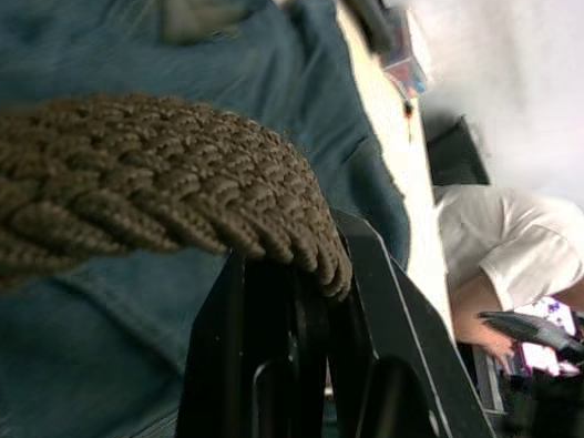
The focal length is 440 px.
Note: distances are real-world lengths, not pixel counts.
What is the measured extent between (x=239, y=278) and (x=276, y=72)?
0.877ft

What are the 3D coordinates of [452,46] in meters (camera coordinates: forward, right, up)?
(0.849, 0.317, 0.341)

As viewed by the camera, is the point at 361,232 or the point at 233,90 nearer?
the point at 361,232

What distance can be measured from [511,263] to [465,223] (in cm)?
11.9

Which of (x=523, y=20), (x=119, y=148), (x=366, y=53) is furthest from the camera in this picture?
(x=523, y=20)

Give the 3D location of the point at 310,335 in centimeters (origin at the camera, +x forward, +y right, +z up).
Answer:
(6.5, 0.3, -1.7)

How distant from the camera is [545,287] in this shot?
36.10 inches

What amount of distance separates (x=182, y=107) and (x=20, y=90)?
129mm

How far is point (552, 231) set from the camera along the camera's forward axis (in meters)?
0.91

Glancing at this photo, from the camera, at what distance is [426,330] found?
0.210ft

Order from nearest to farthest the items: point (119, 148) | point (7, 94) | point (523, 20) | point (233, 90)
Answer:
point (119, 148) < point (7, 94) < point (233, 90) < point (523, 20)

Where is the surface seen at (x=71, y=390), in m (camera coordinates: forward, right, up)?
(0.154, -0.078, -0.061)

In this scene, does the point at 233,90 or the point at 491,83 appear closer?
the point at 233,90

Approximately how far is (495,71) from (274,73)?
76.0 centimetres

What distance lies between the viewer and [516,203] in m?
0.92

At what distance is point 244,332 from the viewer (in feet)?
0.20

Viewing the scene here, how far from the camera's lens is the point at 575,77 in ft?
2.93

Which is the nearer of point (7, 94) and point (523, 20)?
point (7, 94)

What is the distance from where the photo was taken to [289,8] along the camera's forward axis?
358 mm

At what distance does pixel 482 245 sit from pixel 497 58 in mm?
383

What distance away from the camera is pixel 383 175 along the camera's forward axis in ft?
1.30

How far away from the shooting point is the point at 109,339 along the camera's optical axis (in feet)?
0.56
